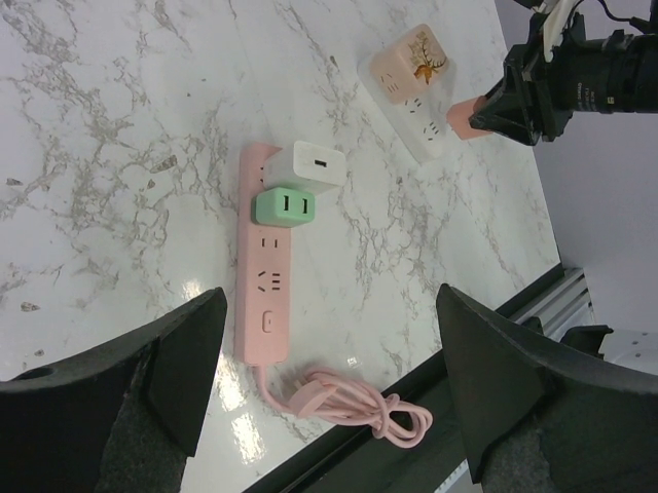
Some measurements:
Question: Measuring the green plug near column 282, row 207's sideways offset from the gripper along the camera's left-to-right axis, is it negative or positive?
(A) negative (B) positive
Answer: (A)

Question: Suppose the green plug near column 282, row 207 were carried across to the other side of the gripper. Would the gripper then be to the right of it, as the camera sees it?
(A) no (B) yes
Answer: (A)

Question: Treating the image as a 2D array with row 0 at the bottom, is the white adapter near column 306, row 166 in a lower-numbered row than the pink power strip near column 263, row 245?
(A) no (B) yes
Answer: (A)

